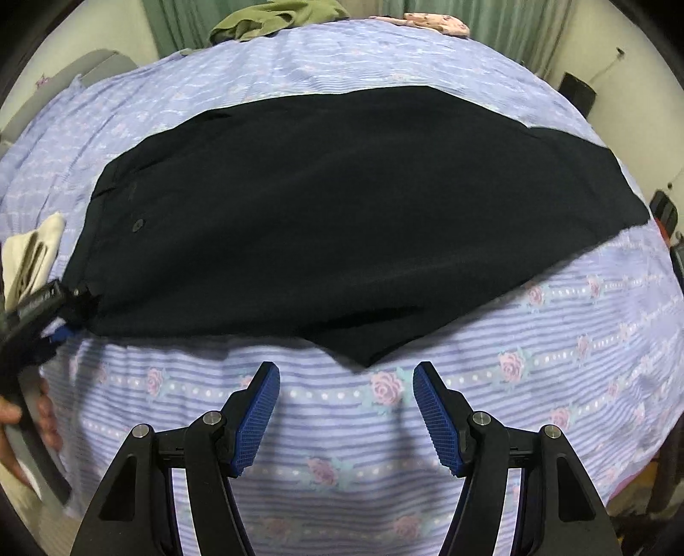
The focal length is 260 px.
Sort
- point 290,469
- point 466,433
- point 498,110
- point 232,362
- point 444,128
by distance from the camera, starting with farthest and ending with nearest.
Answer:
point 498,110 > point 444,128 > point 232,362 > point 290,469 > point 466,433

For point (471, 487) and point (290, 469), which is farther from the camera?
point (290, 469)

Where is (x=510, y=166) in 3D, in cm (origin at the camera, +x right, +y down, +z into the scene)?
(17.8, -13.8, 22.1)

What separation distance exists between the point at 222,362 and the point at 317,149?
195 millimetres

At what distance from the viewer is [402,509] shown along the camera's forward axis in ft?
0.40

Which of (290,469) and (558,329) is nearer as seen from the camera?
(290,469)

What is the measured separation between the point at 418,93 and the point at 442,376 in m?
0.30

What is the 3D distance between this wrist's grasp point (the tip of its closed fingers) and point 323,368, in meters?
0.03

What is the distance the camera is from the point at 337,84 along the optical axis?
0.29 meters

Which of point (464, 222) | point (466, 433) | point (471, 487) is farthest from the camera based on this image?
point (464, 222)

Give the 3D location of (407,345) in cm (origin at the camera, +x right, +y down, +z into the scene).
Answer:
(3.8, 3.2, 15.9)

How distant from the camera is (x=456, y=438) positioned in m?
0.07

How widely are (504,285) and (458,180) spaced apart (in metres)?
0.10

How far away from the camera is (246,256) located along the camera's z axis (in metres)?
0.17

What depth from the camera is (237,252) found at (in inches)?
6.72

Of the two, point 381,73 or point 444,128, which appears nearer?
point 444,128

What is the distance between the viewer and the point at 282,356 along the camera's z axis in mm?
156

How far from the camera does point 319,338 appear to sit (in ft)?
0.51

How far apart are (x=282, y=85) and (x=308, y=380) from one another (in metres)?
0.39

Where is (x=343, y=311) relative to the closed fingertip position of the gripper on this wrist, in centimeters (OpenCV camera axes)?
(-0.2, -2.7, 2.4)

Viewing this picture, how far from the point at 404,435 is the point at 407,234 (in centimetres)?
12.9

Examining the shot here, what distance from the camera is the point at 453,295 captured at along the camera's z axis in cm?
15.6

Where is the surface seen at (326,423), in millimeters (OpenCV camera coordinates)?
(-11, 76, 143)

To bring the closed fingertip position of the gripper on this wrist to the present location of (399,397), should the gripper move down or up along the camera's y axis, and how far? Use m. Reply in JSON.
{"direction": "down", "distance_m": 0.025}

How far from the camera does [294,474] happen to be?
0.431ft

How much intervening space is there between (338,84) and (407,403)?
0.39 m

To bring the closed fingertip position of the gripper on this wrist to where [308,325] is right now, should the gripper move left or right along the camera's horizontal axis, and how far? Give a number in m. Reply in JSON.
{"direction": "left", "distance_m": 0.023}
